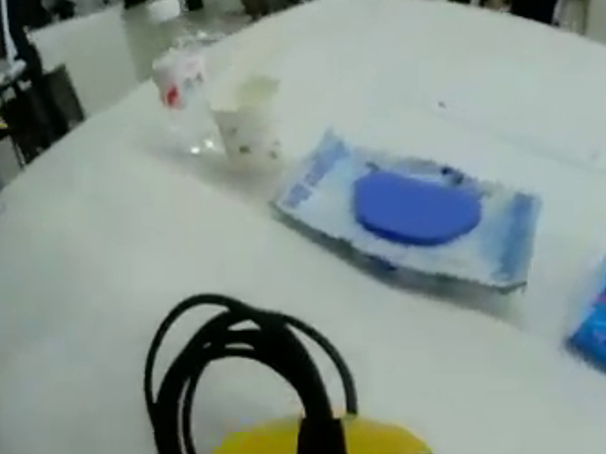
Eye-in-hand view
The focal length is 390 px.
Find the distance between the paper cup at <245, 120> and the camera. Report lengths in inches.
12.3 in
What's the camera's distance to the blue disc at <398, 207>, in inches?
11.8 in
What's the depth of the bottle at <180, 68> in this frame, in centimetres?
33.4 cm
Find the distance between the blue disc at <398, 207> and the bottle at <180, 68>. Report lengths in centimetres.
25.1 cm
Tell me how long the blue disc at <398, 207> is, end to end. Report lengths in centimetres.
10.1 cm
